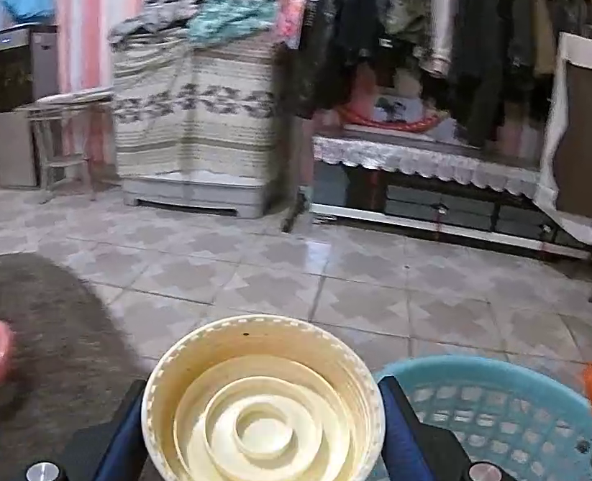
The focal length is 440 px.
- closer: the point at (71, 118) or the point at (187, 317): the point at (187, 317)
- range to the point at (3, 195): 2.26 m
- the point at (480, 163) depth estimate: 1.83 m
